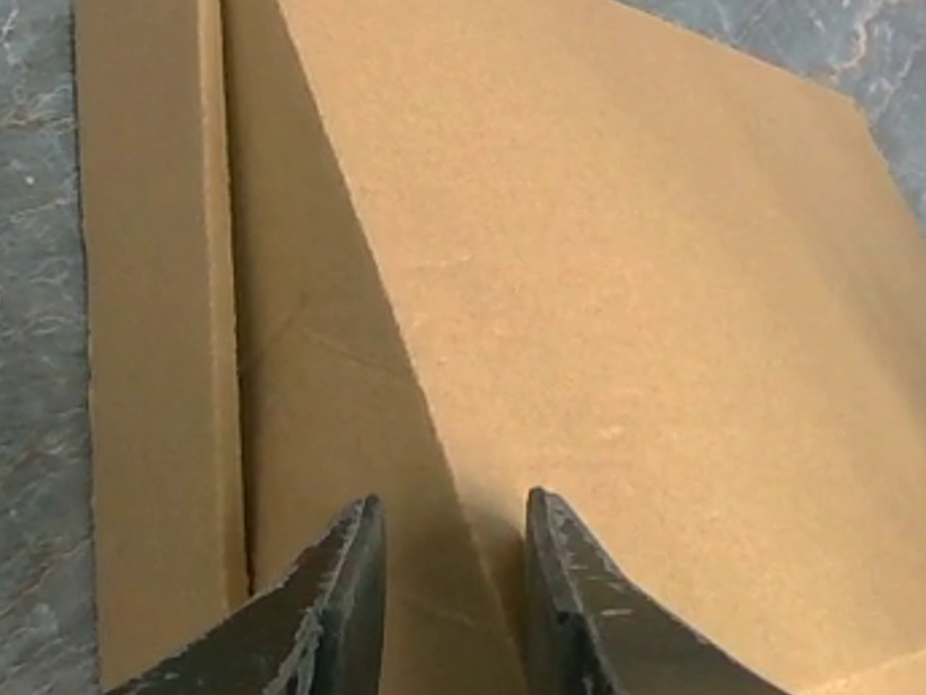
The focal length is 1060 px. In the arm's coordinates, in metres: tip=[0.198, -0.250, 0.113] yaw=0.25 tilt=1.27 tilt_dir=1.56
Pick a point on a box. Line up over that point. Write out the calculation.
Box: pixel (457, 234)
Where the gripper would land: (441, 525)
Gap right in the image ≈ 0.014 m
Gap up in the image ≈ 0.054 m
Image right, in the arm's axes = (cos(yaw), sin(yaw)) = (cos(0.25), sin(0.25)) = (0.969, 0.247)
Image up, in the arm's axes = (-sin(yaw), cos(yaw)) = (-0.247, 0.969)
Move = gap right × image right + gap up × image up = 0.014 × (0.969, 0.247) + 0.054 × (-0.247, 0.969) = (0.000, 0.056) m
Goal = tip + move = (0.198, -0.250) + (0.000, 0.056) = (0.198, -0.194) m
Length of the move = √(0.000² + 0.056²) = 0.056 m
Lined up already (within 0.02 m)? 0.056 ≥ 0.02, so no
